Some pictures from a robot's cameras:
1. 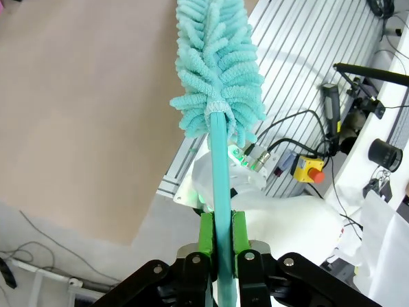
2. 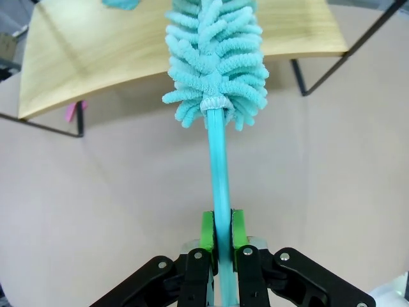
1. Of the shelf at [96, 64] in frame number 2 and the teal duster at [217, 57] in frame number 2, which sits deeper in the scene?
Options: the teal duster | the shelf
the shelf
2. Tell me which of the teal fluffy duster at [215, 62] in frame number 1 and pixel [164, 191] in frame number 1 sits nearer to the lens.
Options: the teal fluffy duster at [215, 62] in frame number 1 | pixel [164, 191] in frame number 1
the teal fluffy duster at [215, 62] in frame number 1
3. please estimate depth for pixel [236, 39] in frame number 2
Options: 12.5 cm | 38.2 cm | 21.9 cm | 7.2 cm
12.5 cm
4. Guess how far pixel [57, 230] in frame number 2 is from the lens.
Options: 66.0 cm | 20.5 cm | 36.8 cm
36.8 cm
